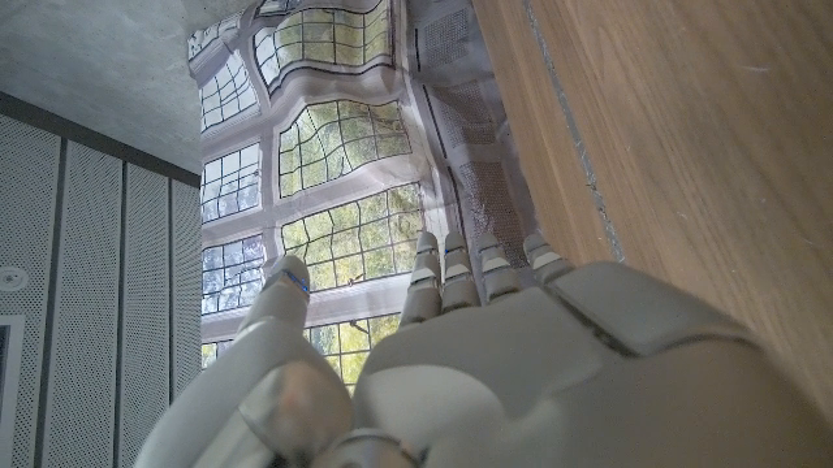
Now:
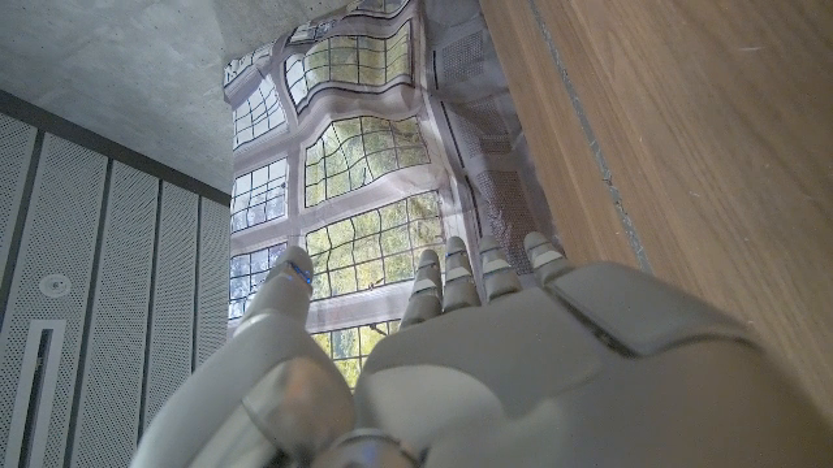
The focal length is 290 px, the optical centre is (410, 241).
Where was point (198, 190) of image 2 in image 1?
[168, 173]
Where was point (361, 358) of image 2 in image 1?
[341, 355]
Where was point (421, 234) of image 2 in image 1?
[401, 229]
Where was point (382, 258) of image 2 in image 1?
[361, 252]
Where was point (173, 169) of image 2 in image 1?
[138, 150]
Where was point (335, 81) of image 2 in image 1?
[309, 60]
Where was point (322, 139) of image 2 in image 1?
[296, 124]
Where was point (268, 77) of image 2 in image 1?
[236, 52]
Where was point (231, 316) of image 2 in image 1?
[204, 311]
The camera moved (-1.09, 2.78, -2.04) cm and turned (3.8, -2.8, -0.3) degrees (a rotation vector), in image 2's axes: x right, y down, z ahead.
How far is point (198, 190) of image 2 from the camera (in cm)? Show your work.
Same point in image 1: (168, 173)
Lens distortion: small
Corrected for the turn = (168, 173) rotated by (-3.8, 2.8, 0.3) degrees = (194, 194)
Parallax in x = 194 - 198 = -4 px, too small to triangulate
Depth ≈ 157.1 cm
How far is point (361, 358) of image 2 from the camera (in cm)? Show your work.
Same point in image 1: (341, 355)
Lens distortion: small, but non-square pixels can throw off triangulation
Depth ≈ 57.4 cm
